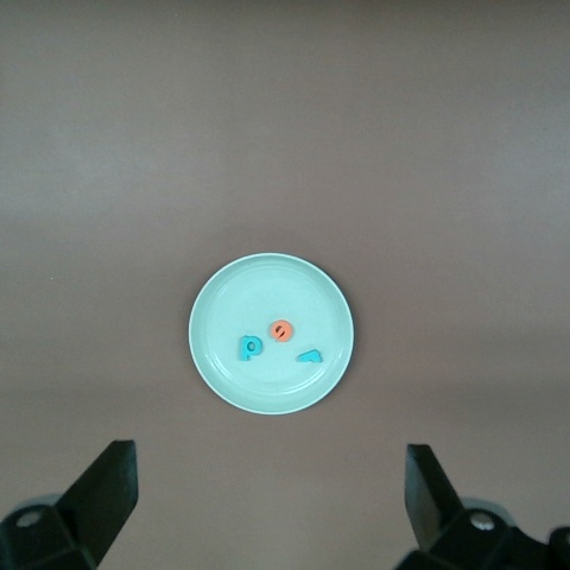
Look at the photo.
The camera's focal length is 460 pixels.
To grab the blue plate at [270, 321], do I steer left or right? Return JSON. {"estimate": "left"}
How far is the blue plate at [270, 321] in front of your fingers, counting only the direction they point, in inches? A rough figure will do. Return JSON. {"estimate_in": 16}
